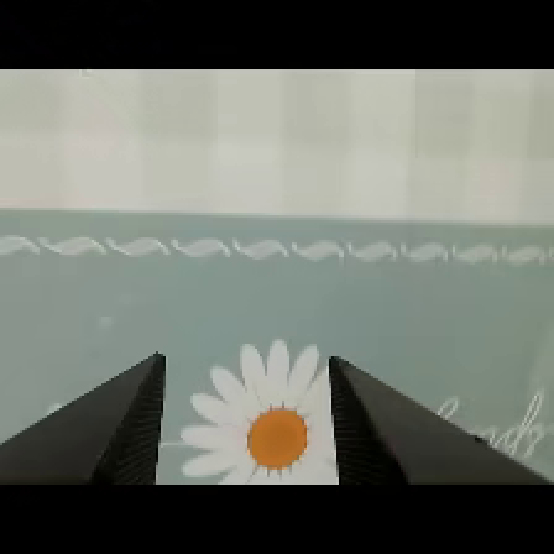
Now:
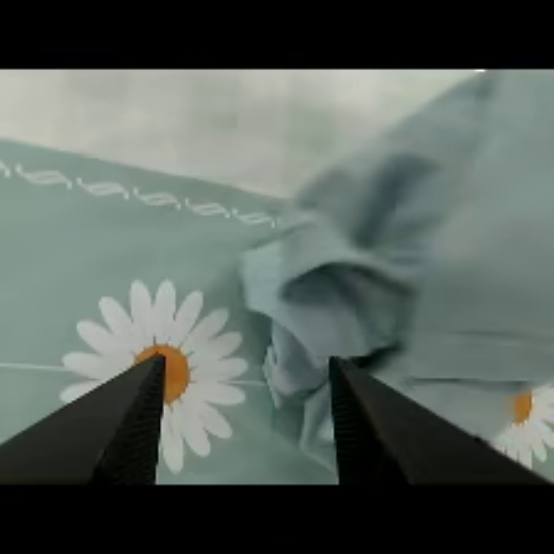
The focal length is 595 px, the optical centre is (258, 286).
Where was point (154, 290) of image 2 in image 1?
[265, 352]
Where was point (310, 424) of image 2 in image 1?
hidden
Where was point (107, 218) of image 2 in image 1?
[210, 284]
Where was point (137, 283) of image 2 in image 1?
[247, 347]
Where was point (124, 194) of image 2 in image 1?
[225, 250]
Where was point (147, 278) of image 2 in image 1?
[259, 340]
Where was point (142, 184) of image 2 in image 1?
[244, 240]
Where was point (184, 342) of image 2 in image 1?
[300, 403]
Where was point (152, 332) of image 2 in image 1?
[266, 397]
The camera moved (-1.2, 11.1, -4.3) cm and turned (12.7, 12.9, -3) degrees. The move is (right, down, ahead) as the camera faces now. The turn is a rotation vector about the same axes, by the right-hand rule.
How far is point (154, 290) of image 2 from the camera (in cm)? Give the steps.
In image 1: (265, 352)
Lens distortion: small
With the camera's turn undone = (265, 352) rotated by (-12.7, -12.9, 3) degrees = (118, 492)
Disparity in y = 492 - 290 = 202 px
Pixels from centre = 492 - 286 = 206 px
Depth = (focal length · move down - pixels from centre · move ahead) / disparity = (595 · 11.1 - 206 · (-4.3)) / 202 = (6604.5 - (-885.8)) / 202 = 7490.3 / 202 = 37.1 cm
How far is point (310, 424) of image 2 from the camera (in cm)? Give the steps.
In image 1: hidden, so can't triangulate
Estimated depth ≈ 40.0 cm
